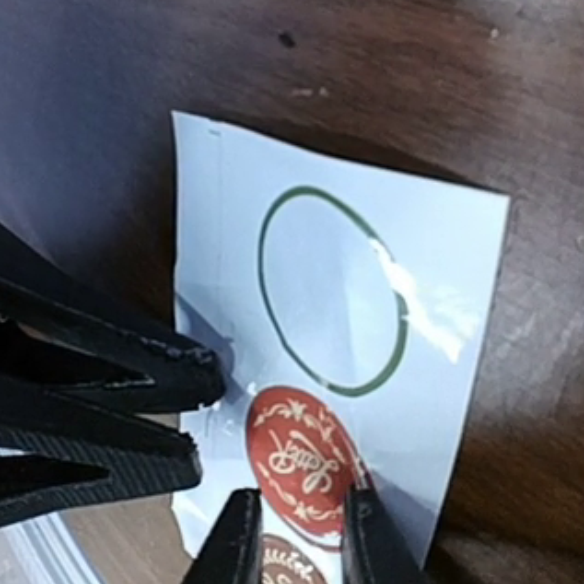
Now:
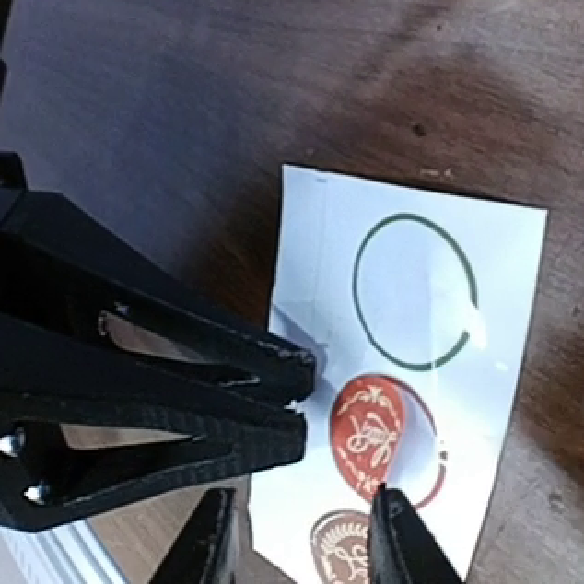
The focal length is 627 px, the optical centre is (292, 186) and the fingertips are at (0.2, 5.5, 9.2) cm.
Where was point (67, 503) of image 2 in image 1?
out of view
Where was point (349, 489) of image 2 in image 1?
[273, 513]
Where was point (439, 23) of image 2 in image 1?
out of view
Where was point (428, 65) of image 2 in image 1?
out of view
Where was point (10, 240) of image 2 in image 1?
out of view
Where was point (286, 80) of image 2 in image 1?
[157, 1]
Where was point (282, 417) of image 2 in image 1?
[157, 439]
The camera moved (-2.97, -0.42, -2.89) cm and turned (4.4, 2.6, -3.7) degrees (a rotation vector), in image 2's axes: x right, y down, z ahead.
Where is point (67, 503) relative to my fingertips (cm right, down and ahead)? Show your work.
Match in image 1: out of view, so can't triangulate
Estimated depth ≈ 12.7 cm
Right of the camera ≈ -5.3 cm
Down from the camera ≈ 7.4 cm
Offset = (right, down, depth) − fingertips = (-5.3, 7.4, 12.7) − (0.2, 5.5, 9.2) = (-5.5, 1.9, 3.5) cm
Is that point where the fingertips would close? no
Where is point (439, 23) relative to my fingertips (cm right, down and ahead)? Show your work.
Match in image 1: out of view, so can't triangulate
Estimated depth ≈ 12.1 cm
Right of the camera ≈ 3.0 cm
Down from the camera ≈ -3.3 cm
Offset = (right, down, depth) − fingertips = (3.0, -3.3, 12.1) − (0.2, 5.5, 9.2) = (2.8, -8.8, 2.9) cm
Is that point where the fingertips would close? no
